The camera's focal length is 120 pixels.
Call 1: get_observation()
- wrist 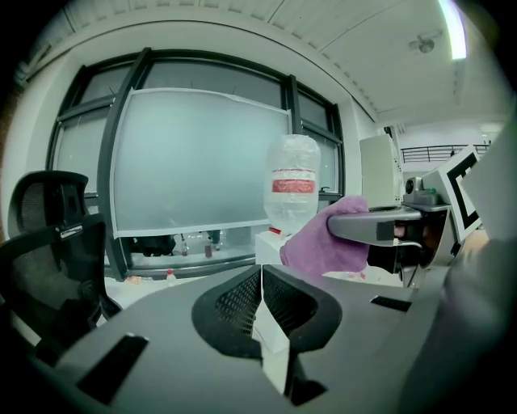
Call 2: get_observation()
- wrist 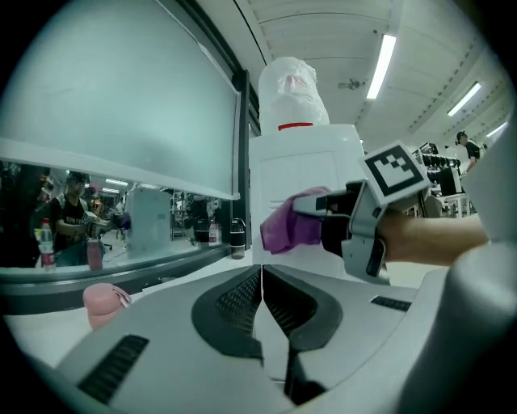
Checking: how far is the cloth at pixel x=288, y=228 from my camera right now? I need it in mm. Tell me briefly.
The depth is 211 mm.
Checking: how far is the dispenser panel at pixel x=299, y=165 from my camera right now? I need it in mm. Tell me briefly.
Approximately 253 mm.
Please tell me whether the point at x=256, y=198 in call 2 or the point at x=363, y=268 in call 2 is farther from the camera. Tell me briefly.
That would be the point at x=256, y=198 in call 2.
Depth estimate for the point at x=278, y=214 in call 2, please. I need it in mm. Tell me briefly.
Estimated at 224 mm.
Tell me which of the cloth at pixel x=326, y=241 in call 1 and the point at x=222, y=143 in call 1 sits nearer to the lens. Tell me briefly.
The cloth at pixel x=326, y=241 in call 1 is closer.
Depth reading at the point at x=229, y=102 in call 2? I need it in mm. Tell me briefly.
Roughly 939 mm from the viewpoint.
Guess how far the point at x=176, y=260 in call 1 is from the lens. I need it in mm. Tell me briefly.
1025 mm, roughly.
